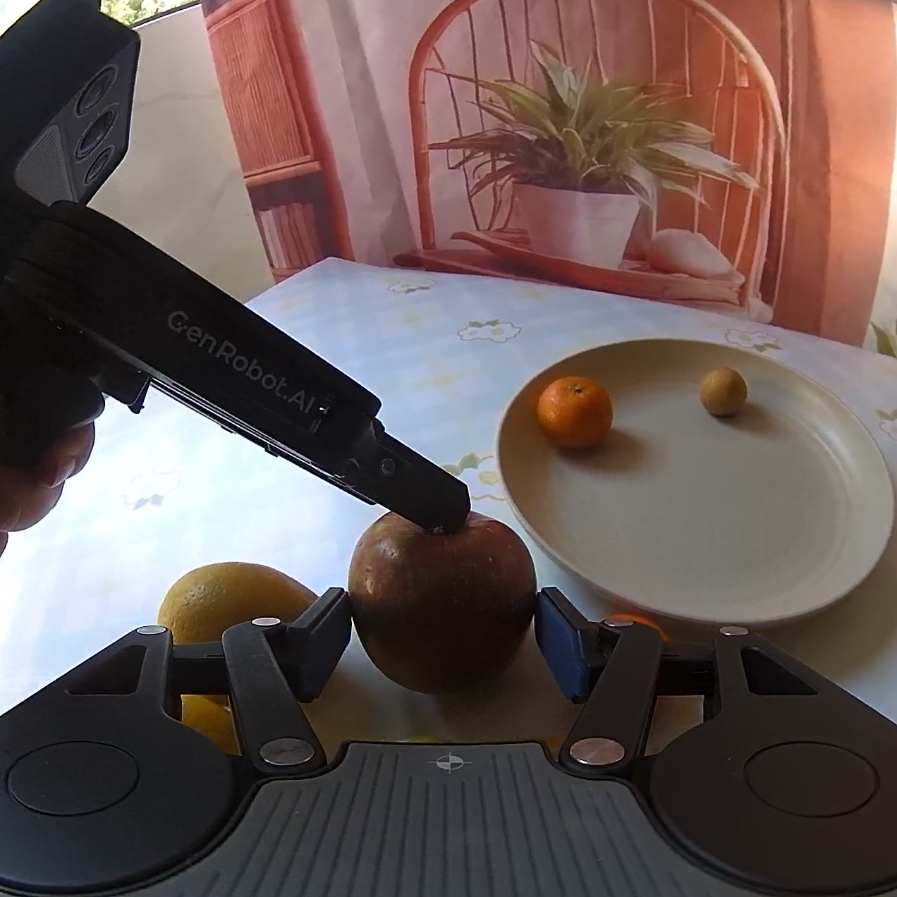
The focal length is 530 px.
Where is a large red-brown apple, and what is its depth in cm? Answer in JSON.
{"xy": [441, 606], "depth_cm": 12.5}
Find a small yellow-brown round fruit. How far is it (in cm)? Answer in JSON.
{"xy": [723, 386], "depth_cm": 25.6}
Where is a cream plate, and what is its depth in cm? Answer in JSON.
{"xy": [755, 517], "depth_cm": 21.0}
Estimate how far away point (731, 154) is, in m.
0.364
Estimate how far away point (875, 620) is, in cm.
16.0
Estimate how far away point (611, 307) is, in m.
0.396
